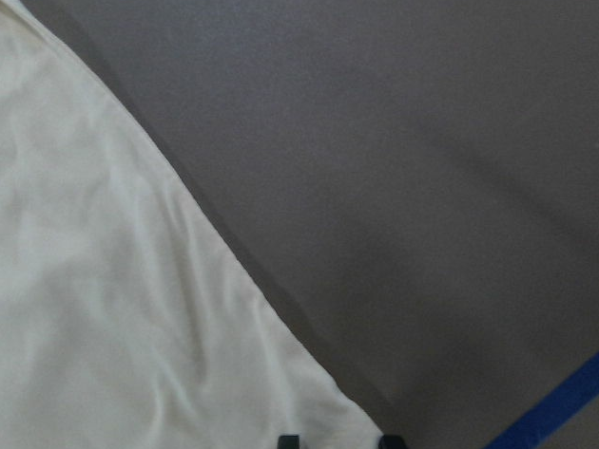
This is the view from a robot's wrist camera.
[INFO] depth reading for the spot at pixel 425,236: 160 mm.
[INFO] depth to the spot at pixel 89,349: 174 mm.
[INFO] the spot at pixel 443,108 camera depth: 165 mm.
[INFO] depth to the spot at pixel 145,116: 185 mm.
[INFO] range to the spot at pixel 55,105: 193 mm.
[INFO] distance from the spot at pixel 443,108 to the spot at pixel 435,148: 16 mm.
